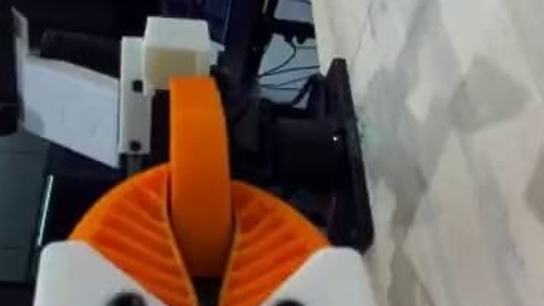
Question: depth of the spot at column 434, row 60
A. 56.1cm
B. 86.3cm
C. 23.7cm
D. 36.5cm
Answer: D.

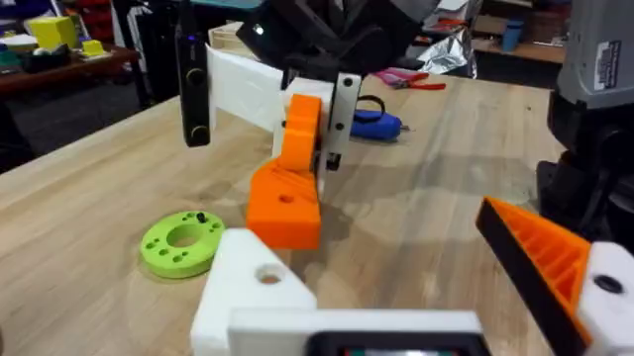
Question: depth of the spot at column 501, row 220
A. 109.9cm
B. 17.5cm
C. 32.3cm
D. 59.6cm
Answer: B.

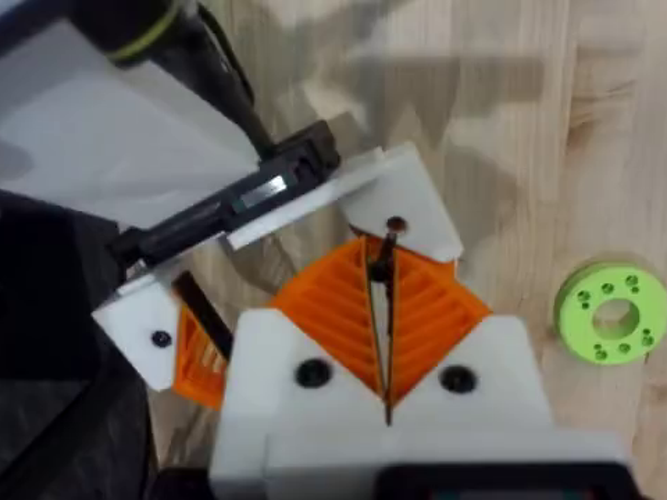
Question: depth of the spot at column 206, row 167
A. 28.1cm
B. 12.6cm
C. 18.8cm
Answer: C.

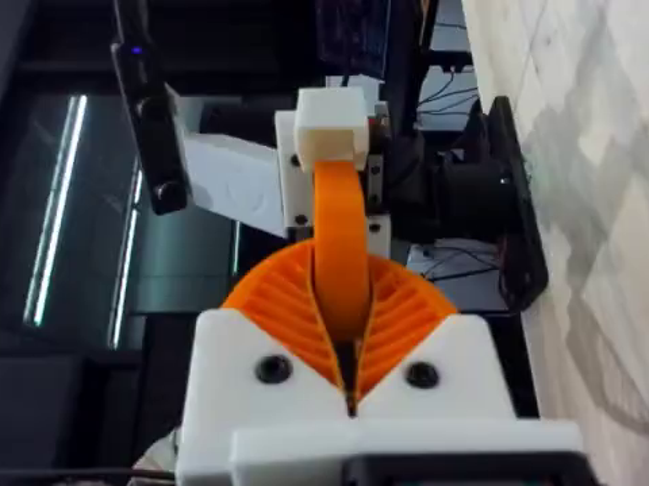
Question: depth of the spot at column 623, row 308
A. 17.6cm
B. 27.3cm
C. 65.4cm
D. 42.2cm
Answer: B.

